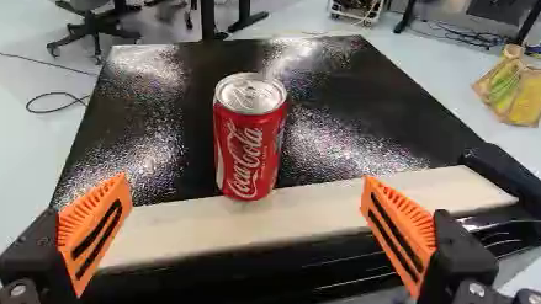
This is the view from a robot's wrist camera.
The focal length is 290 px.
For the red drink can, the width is 54 mm.
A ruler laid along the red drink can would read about 110 mm.
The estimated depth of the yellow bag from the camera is 1671 mm.
